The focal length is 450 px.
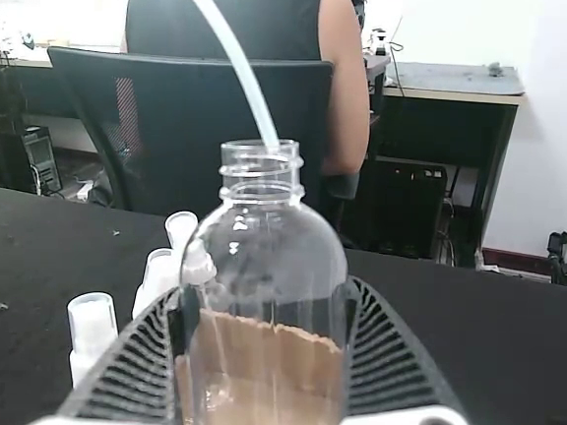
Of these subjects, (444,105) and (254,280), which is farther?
(444,105)

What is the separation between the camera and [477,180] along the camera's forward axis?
1.536 meters

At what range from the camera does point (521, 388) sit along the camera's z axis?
1.034 ft

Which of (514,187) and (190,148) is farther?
(514,187)

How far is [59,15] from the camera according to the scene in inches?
79.74

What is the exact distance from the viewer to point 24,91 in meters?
1.924

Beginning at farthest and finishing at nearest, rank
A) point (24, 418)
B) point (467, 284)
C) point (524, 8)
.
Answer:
point (524, 8)
point (467, 284)
point (24, 418)

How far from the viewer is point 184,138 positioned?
2.346 feet

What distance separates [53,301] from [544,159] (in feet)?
4.688

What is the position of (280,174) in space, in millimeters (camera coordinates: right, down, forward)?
(-1, -10, 115)

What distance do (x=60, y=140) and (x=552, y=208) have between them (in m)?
1.942

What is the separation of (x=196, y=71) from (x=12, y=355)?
43.7cm

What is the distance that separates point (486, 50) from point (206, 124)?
1.210 m

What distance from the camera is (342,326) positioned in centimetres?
11.6

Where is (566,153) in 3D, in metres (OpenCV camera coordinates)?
(0.847, -0.175, 1.342)

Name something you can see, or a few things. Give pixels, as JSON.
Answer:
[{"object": "clear bottle", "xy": [264, 271]}]

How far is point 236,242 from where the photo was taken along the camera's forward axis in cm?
11.6

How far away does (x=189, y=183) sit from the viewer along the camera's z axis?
761 millimetres
